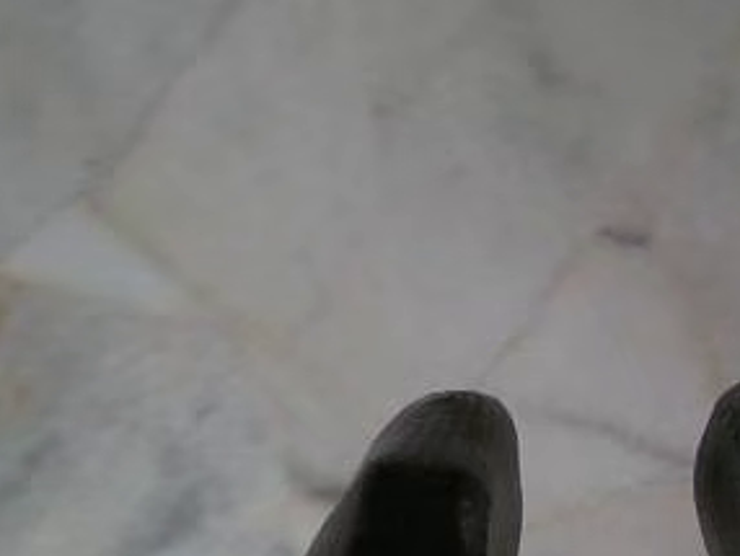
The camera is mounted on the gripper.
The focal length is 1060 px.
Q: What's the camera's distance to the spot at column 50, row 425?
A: 812 mm.
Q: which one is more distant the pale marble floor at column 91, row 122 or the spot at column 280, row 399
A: The pale marble floor at column 91, row 122.
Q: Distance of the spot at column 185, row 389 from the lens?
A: 774 mm.
